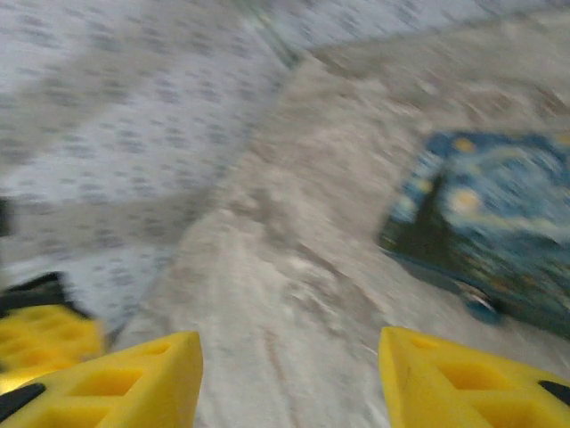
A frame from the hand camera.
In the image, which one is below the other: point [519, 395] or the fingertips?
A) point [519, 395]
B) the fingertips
A)
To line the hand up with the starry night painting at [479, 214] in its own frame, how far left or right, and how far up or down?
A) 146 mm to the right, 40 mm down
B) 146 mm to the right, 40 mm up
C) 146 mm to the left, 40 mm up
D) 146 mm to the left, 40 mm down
A)
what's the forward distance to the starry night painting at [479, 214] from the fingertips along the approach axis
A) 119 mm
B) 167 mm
B)
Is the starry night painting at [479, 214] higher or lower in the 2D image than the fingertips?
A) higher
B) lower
A)
